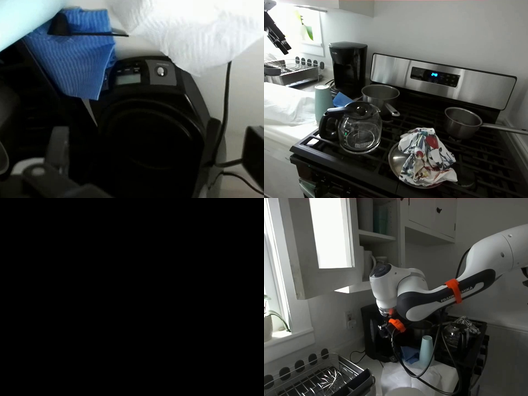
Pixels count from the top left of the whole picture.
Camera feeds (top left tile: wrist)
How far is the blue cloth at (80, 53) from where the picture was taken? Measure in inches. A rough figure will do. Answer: The depth is 19in.
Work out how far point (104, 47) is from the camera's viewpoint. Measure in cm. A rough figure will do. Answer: Roughly 47cm.
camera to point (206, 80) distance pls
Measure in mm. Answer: The depth is 466mm.
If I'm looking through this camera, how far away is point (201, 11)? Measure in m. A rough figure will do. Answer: 0.40m, roughly.
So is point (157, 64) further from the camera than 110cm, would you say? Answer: no
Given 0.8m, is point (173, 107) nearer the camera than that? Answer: yes
